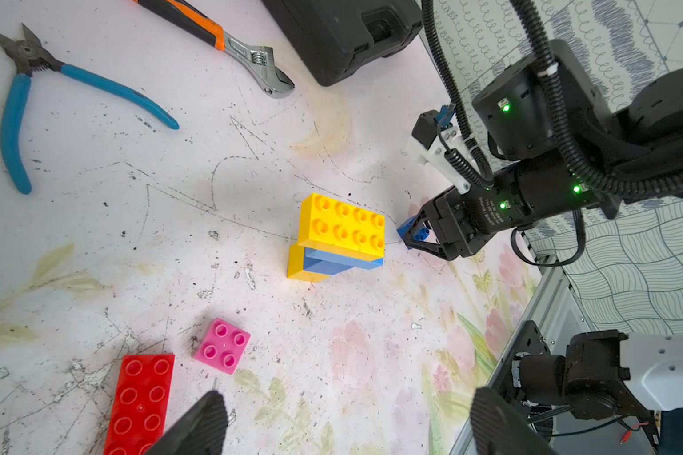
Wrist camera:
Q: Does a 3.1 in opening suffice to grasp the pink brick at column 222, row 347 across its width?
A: yes
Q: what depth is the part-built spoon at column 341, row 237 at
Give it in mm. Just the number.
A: 208
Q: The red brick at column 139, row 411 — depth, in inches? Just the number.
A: 7.9
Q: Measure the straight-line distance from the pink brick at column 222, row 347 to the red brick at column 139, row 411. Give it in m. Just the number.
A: 0.061
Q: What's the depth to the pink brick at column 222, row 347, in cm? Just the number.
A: 23.8
